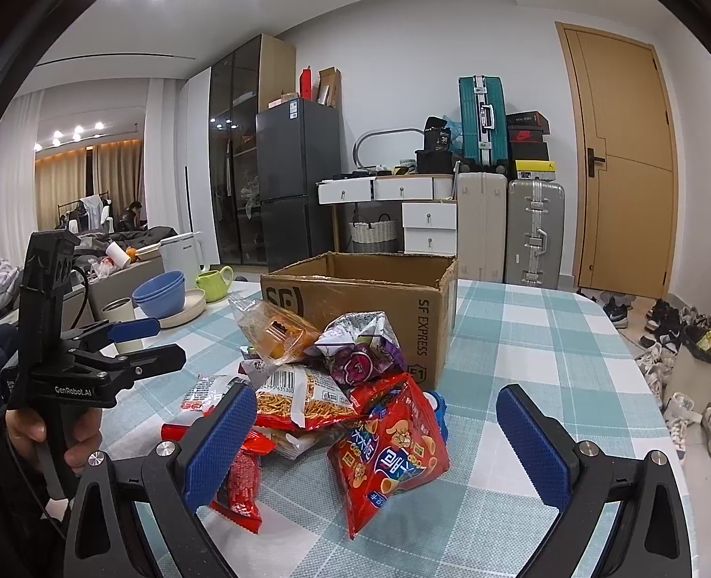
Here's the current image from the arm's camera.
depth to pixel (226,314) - 55 centimetres
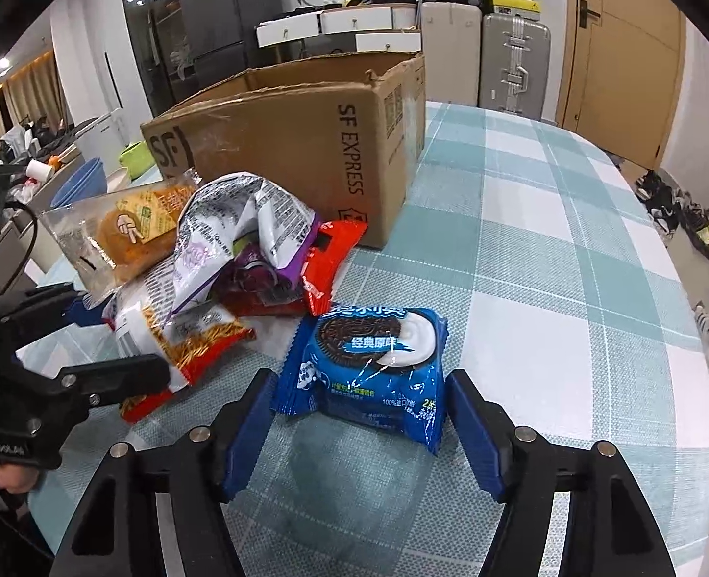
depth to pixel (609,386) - 12 centimetres
